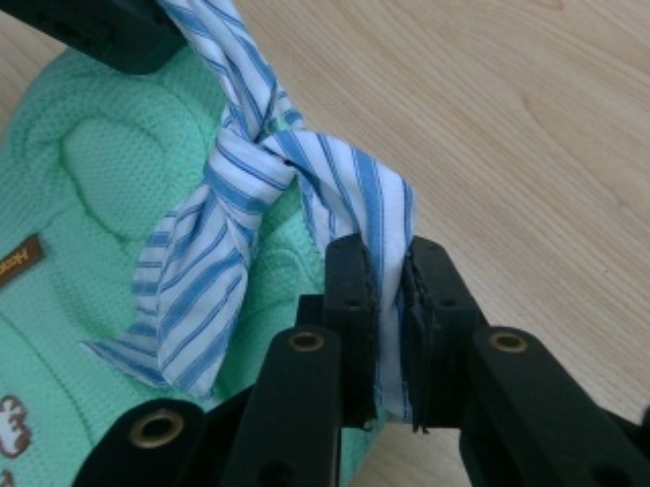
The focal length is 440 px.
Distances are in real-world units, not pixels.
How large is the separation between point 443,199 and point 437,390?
109 millimetres

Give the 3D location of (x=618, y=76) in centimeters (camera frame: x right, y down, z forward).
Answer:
(12.4, -7.1, 18.0)

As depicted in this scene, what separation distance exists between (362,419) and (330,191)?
0.043 meters

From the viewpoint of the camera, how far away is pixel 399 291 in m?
0.087

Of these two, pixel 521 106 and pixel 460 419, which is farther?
pixel 521 106

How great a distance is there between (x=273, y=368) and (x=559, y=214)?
0.144 m

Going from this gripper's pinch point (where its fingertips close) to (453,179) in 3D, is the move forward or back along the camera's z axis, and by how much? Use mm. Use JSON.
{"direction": "forward", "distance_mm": 62}

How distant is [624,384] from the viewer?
0.146 metres

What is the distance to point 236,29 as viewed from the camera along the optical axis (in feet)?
0.305

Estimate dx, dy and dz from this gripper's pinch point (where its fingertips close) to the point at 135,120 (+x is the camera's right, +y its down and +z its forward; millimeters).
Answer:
(-64, -39, 6)

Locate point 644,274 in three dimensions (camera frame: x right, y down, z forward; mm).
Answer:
(117, 12, 156)

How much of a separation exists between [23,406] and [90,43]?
0.116m

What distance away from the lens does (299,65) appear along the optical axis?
0.196 metres

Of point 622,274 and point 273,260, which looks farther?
point 622,274

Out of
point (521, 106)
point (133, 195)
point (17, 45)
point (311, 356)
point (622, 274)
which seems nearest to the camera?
point (311, 356)

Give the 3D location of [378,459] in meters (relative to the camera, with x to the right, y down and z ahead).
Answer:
(0.018, 0.072, 0.145)

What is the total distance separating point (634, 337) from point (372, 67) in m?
0.147

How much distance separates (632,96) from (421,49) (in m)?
0.090

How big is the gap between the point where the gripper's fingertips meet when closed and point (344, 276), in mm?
33

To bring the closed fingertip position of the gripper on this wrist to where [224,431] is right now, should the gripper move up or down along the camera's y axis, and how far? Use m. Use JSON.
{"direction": "down", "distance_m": 0.020}

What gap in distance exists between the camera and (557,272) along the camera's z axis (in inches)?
6.26

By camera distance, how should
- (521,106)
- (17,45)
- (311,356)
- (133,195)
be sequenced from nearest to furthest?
(311,356), (133,195), (521,106), (17,45)

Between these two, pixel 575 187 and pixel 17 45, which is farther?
pixel 17 45

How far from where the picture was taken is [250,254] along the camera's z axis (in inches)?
3.87

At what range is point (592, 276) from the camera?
157 mm

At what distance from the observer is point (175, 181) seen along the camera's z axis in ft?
0.389

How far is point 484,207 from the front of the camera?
0.554 feet
